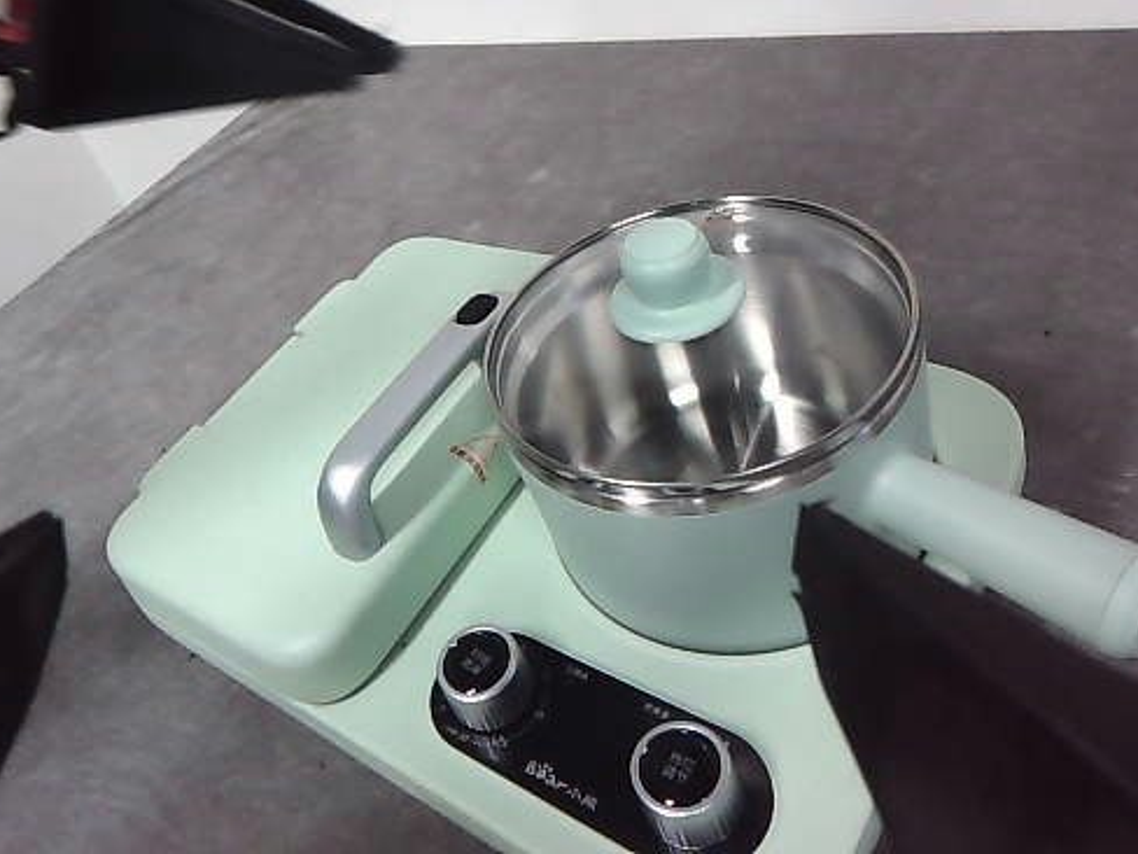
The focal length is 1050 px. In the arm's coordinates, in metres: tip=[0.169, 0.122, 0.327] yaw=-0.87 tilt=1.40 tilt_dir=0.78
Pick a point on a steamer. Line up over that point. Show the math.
Steamer: at (714, 530)
Spot straight below the gripper: below the image
Error right in the image ~ 0.027 m
Error up in the image ~ 0.161 m
Image right, in the arm's axes = (cos(yaw), sin(yaw)) = (cos(-0.87), sin(-0.87)) = (0.645, -0.764)
Image up, in the arm's axes = (-sin(yaw), cos(yaw)) = (0.764, 0.645)
Move = error right * image right + error up * image up = 0.027 * (0.645, -0.764) + 0.161 * (0.764, 0.645) = (0.140, 0.083) m
Goal = tip + move = (0.169, 0.122) + (0.140, 0.083) = (0.309, 0.205) m
Length of the move = sqrt(0.140**2 + 0.083**2) = 0.163 m
Lined up to begin with (within 0.02 m)? 0.163 >= 0.02, so no
